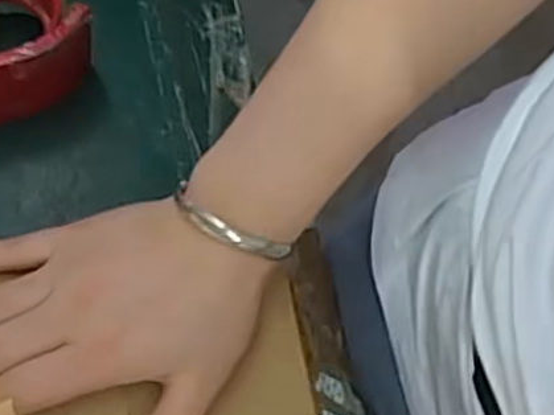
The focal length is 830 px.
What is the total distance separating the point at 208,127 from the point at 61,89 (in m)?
0.098

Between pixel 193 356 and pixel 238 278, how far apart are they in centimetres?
3.8

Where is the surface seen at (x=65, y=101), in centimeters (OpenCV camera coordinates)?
(-13.8, -6.9, 52.9)

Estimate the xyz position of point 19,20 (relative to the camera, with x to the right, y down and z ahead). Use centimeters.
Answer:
(-17.7, -12.8, 55.5)

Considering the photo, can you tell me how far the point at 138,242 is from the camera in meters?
0.355

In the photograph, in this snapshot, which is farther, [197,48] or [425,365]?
[197,48]

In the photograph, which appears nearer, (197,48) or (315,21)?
(315,21)

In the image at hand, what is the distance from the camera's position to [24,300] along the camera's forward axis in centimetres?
35.2

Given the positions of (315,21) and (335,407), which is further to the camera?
(335,407)

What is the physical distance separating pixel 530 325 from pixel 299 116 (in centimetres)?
12.8

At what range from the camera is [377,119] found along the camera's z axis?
35.3 cm

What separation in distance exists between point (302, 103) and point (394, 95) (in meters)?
0.039

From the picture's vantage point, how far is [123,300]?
0.347m

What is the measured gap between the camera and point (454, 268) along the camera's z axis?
363 mm

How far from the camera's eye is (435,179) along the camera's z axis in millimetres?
390

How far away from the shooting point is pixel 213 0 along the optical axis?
0.580 metres

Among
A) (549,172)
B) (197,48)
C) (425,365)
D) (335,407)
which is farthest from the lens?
(197,48)

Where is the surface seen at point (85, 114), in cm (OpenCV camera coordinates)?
(-12.6, -6.1, 53.3)

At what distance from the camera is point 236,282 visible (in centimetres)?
35.6

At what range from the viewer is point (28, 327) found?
1.130ft

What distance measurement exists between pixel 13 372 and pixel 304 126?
0.521 ft

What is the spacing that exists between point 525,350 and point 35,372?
19.2 centimetres

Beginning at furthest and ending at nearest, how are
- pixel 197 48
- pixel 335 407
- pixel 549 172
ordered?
pixel 197 48 → pixel 335 407 → pixel 549 172
